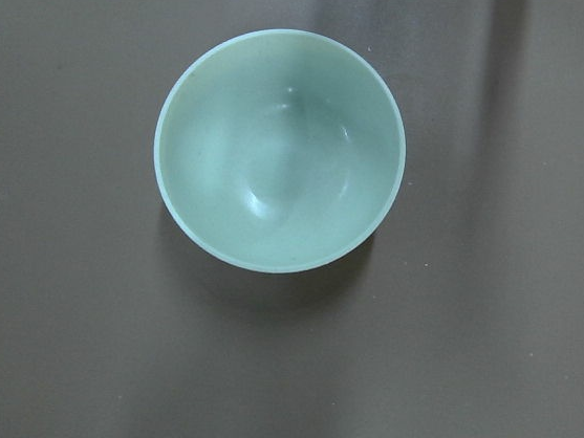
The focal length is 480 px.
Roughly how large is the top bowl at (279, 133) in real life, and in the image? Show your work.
Physical size ≈ 13.4 cm
Opposite edges: (154, 150), (405, 150)
Size in the image = 405 - 154 = 251 px
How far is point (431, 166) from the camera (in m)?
0.317
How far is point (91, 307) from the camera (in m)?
0.297
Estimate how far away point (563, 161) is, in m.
0.319
